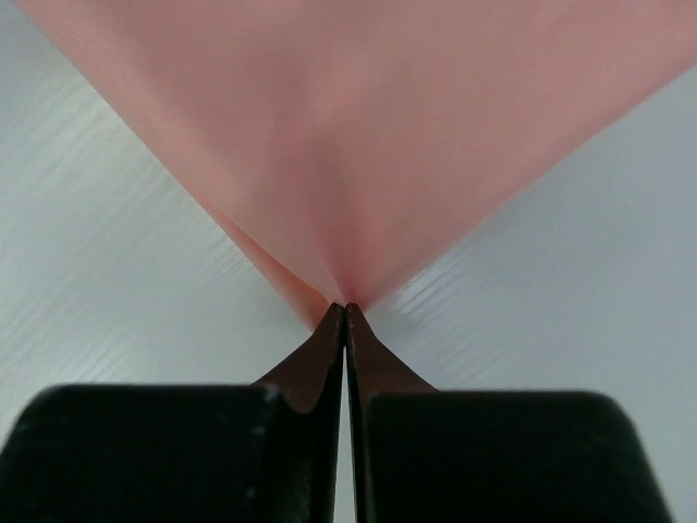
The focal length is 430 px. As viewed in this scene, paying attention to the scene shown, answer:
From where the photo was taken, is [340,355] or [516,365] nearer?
[340,355]

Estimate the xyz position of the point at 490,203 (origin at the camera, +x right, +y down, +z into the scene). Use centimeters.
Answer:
(4.9, -2.0, 14.8)

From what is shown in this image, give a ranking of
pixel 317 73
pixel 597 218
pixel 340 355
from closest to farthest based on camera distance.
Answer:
pixel 340 355
pixel 317 73
pixel 597 218

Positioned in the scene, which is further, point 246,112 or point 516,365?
point 516,365

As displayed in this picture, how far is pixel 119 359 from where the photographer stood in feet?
0.536

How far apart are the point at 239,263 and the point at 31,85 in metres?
0.086

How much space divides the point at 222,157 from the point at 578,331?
0.149 metres

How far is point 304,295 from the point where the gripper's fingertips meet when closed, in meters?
0.016

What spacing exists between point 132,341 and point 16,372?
0.048 meters

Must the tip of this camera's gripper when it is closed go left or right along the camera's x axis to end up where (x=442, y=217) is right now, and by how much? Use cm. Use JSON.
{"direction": "right", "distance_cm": 3.5}

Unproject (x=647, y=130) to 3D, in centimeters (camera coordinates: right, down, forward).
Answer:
(10.2, -4.5, 14.5)

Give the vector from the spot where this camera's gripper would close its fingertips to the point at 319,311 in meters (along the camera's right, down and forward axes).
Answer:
(-0.008, 0.000, 0.008)

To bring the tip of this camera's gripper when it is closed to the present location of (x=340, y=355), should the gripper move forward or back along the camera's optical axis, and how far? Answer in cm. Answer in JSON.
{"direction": "back", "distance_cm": 4.7}

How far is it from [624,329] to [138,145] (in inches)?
7.60

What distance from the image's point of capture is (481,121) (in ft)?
0.452

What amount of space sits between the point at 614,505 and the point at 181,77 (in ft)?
0.476

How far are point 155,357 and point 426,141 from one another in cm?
12.8

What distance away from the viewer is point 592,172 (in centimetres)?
14.9

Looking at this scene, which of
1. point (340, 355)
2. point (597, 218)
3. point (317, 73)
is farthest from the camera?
point (597, 218)

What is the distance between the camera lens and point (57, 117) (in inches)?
5.41

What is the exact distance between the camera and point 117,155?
141mm

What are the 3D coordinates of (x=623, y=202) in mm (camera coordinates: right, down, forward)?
(99, -21, 152)

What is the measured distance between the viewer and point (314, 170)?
0.463 ft

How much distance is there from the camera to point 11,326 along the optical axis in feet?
0.518

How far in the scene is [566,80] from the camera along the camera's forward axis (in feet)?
0.443

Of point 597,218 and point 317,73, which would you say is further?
point 597,218

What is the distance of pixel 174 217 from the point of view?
5.84 inches
